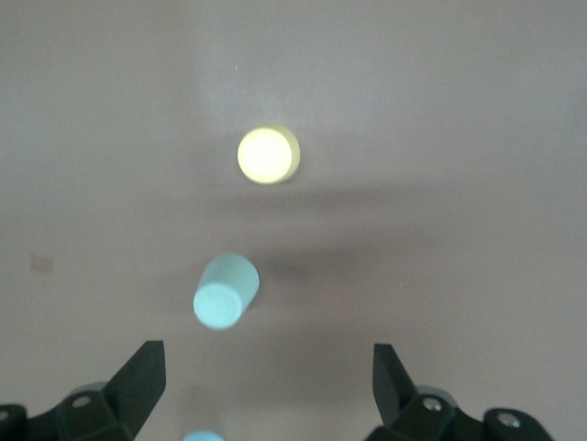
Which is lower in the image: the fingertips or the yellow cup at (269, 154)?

the fingertips

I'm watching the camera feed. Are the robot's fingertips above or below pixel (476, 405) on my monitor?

above

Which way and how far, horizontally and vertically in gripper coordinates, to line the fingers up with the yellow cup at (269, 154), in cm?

1.5 cm to the left; 10.5 cm up

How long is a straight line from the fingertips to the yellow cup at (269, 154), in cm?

24.0 cm

